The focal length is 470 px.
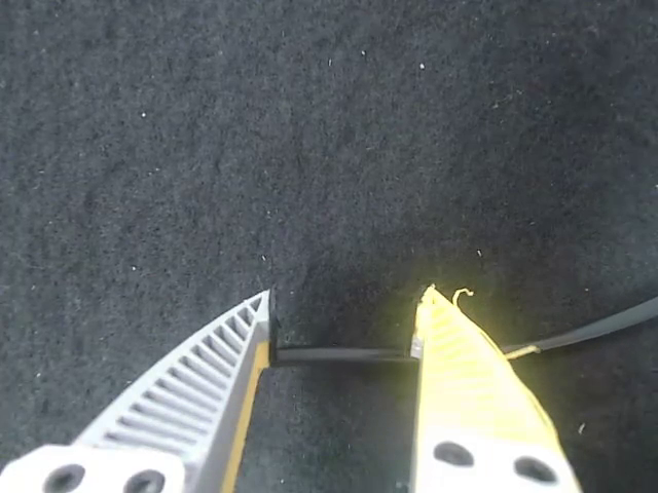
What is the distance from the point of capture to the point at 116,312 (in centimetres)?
14.7

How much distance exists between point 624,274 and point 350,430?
9.7 centimetres

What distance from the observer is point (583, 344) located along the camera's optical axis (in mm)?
143

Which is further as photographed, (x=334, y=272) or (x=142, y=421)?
(x=334, y=272)

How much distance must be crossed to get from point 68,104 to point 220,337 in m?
0.102

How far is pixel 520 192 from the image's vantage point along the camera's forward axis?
0.148 meters

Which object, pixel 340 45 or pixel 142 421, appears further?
pixel 340 45

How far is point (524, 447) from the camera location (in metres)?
0.074

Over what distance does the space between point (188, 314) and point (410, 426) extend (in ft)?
0.250

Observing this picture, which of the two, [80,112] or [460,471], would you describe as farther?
[80,112]

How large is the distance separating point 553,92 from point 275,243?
0.102m

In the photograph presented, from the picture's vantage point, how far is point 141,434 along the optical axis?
77 millimetres

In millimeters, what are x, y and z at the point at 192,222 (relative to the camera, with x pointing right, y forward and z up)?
(-40, 149, 6)

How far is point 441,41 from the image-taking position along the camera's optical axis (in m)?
0.153

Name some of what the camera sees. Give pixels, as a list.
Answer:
- thin black cable (339,354)

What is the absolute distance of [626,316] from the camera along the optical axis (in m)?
0.143

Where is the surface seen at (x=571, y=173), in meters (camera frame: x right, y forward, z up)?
(0.080, 0.149, 0.021)

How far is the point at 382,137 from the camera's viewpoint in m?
0.151
